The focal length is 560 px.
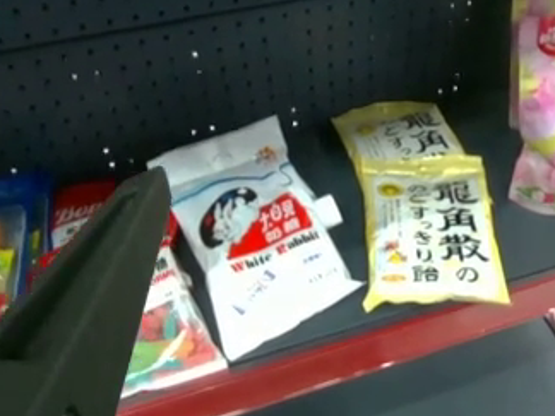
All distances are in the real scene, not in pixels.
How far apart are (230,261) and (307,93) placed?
0.800 ft

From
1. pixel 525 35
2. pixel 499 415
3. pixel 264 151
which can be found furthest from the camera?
pixel 499 415

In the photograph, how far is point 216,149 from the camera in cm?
58.0

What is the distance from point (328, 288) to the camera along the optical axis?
50.5 centimetres

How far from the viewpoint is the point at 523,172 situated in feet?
1.80

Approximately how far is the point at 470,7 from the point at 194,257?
41.5cm

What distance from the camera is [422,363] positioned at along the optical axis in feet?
2.84

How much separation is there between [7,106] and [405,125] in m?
0.41

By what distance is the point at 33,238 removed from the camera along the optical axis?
573mm

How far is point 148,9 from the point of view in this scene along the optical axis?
1.802ft

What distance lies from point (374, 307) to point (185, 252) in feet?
0.61

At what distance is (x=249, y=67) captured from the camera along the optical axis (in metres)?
0.61

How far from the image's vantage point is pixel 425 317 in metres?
0.49

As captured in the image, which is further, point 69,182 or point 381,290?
point 69,182

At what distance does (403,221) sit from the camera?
54.0 centimetres

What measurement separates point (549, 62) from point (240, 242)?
324 mm

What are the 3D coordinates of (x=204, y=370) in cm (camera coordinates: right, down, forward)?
(-5.9, 13.6, 47.5)

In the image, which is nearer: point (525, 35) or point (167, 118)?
point (525, 35)

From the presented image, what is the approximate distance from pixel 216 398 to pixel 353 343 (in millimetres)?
124

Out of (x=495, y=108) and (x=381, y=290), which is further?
(x=495, y=108)

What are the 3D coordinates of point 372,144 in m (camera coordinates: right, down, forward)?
(0.109, -0.071, 0.629)

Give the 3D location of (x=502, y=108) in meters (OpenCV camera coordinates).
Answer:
(0.282, -0.124, 0.674)

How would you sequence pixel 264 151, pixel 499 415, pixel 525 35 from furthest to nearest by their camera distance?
pixel 499 415
pixel 264 151
pixel 525 35
